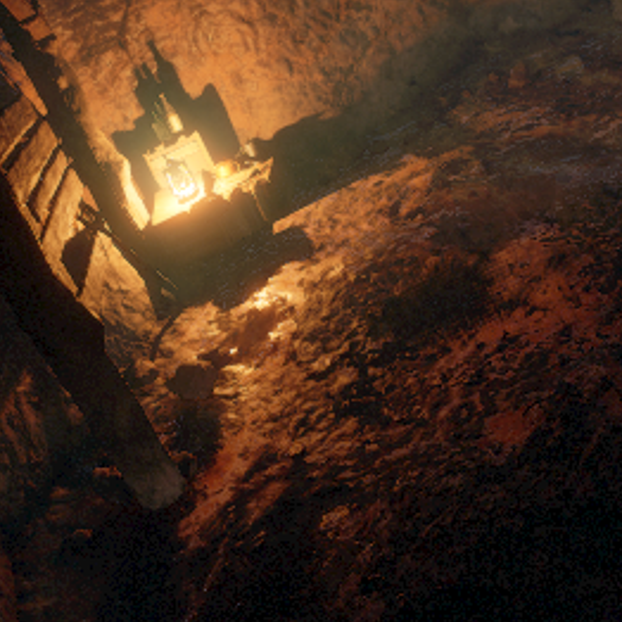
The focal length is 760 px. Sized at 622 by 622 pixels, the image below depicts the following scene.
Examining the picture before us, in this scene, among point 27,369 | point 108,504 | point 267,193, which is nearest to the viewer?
point 108,504

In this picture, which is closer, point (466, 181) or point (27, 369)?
point (27, 369)

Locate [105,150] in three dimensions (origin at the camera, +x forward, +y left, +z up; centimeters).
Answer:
(715, 201, 157)

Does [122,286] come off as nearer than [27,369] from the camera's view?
No

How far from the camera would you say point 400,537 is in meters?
3.77

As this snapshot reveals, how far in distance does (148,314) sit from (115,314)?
384mm

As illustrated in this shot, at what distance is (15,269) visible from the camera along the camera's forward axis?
3914 millimetres

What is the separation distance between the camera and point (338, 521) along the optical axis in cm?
401

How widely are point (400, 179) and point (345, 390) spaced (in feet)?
8.93

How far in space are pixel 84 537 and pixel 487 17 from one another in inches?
298

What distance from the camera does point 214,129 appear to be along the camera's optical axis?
29.5 feet

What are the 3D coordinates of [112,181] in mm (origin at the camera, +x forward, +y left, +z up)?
(7267, 1966, 1280)

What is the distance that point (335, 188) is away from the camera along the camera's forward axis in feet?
24.7

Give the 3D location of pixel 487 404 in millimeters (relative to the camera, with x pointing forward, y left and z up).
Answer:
(4496, -958, -511)

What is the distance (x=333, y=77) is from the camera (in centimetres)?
865

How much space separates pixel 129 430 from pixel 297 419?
44.5 inches

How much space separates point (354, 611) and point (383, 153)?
545 cm

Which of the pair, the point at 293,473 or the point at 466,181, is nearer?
the point at 293,473

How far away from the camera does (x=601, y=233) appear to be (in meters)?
5.44

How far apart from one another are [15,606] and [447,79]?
24.4ft

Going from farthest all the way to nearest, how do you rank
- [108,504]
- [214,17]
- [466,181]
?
[214,17] > [466,181] > [108,504]

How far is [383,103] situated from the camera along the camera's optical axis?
8980 mm

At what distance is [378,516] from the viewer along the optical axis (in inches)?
155
